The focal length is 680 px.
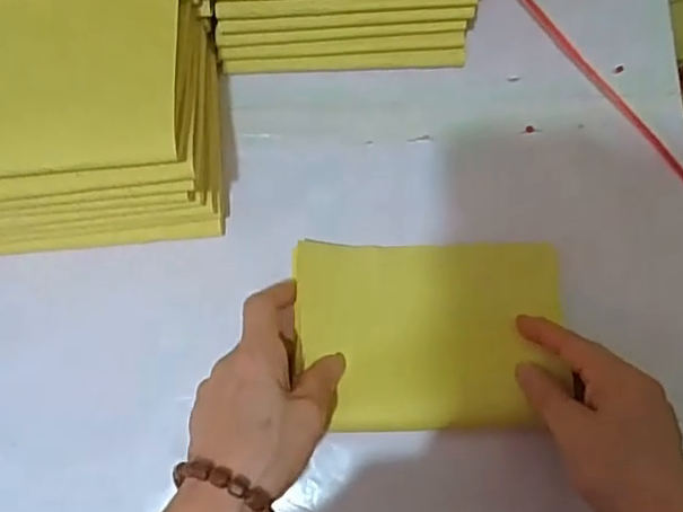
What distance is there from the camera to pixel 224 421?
1.104ft

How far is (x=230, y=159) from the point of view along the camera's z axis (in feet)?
1.468

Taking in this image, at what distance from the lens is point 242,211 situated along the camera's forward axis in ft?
1.448

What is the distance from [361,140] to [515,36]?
12.4 cm

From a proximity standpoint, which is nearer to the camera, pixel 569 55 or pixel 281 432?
pixel 281 432

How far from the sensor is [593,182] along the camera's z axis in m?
0.437

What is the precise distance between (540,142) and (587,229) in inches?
2.53

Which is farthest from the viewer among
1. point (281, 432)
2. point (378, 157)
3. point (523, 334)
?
point (378, 157)

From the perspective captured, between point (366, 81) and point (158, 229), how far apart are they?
16.8 centimetres

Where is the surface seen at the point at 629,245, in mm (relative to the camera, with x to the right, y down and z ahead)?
(180, -7, 427)

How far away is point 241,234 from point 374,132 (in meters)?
0.110

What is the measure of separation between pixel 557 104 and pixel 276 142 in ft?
0.612

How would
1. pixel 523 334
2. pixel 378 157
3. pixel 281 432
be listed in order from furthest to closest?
pixel 378 157
pixel 523 334
pixel 281 432

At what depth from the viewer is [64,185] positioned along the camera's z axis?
14.31 inches

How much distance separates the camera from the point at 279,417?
13.09 inches

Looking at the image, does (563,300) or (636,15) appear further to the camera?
(636,15)

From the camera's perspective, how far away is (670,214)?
425 millimetres

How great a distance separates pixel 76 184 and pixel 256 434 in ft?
0.536

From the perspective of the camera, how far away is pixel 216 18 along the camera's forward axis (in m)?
0.427

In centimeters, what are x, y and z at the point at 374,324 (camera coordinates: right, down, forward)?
(2.0, 4.1, 41.1)

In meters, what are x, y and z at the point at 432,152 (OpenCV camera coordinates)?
(0.059, -0.067, 0.444)

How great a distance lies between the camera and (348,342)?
0.405 meters

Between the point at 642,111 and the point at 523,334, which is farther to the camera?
the point at 642,111
